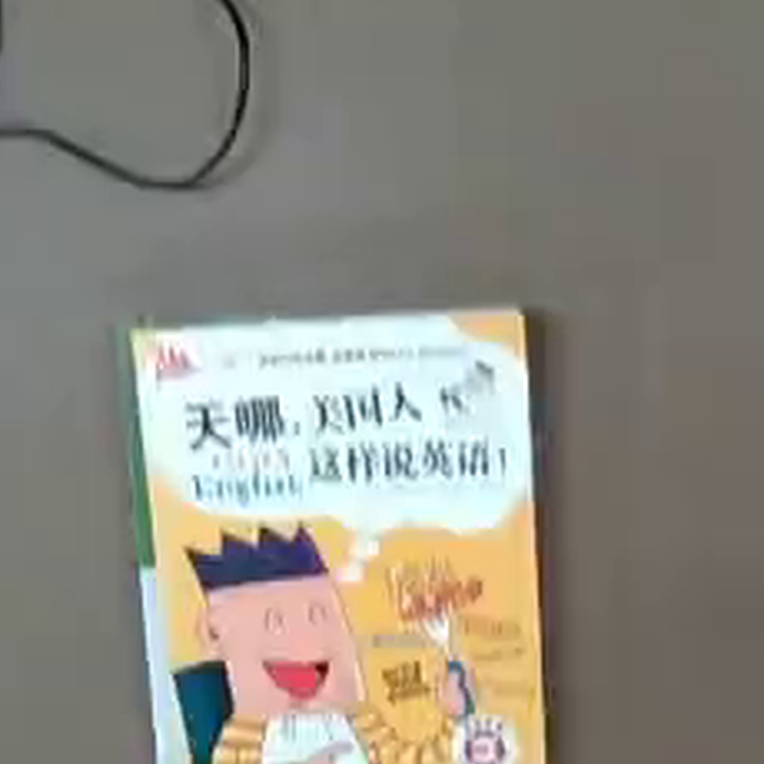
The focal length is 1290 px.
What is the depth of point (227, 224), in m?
0.579
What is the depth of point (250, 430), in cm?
56.7
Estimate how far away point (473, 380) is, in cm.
55.6
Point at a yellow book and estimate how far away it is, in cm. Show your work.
Pixel: (340, 566)
Edges: (141, 583), (539, 563)
Size in the image = √((539 − 141)² + (583 − 563)²) = 399 px
Real size ≈ 18.1 cm
Depth = focal length × real size / size in the image = 1290 × 18.1 / 399 = 58.5 cm
